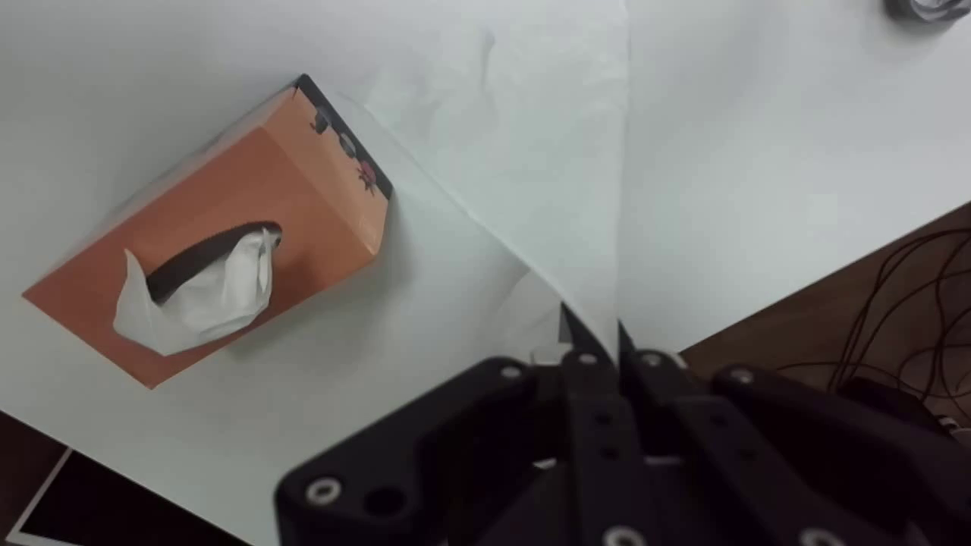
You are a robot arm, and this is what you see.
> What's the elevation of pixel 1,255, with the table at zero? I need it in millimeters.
approximately 0 mm
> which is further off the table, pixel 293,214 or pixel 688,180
pixel 293,214
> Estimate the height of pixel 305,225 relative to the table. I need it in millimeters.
approximately 133 mm
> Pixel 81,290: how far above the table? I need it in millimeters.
approximately 129 mm
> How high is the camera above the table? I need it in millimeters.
approximately 477 mm
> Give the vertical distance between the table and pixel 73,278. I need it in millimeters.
approximately 129 mm
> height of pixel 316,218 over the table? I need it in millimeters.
approximately 134 mm
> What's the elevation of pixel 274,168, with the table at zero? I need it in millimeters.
approximately 133 mm
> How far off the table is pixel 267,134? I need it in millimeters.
approximately 133 mm
